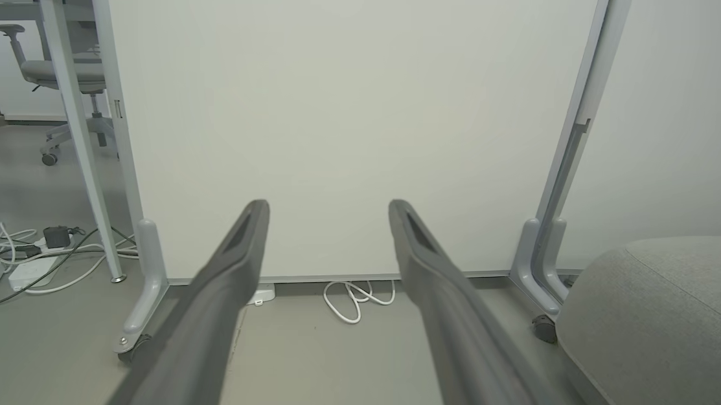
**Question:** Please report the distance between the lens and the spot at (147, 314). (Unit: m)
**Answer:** 0.671 m.

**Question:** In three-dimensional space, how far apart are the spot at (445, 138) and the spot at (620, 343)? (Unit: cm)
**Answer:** 47.6 cm.

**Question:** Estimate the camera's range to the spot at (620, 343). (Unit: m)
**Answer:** 0.512 m.

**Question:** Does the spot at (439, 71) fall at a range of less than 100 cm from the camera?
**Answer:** Yes.

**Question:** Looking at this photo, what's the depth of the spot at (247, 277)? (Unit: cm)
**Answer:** 8.5 cm.

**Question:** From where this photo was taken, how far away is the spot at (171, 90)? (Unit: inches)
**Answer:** 23.4 in.

